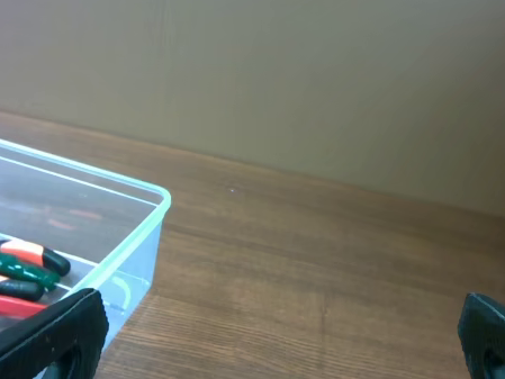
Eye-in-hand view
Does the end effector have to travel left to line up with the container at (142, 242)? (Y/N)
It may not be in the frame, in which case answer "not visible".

Y

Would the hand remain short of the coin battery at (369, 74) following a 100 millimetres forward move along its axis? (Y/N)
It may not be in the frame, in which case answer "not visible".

not visible

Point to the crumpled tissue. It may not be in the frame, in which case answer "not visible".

not visible

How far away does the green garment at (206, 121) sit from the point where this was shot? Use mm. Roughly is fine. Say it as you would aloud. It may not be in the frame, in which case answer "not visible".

not visible

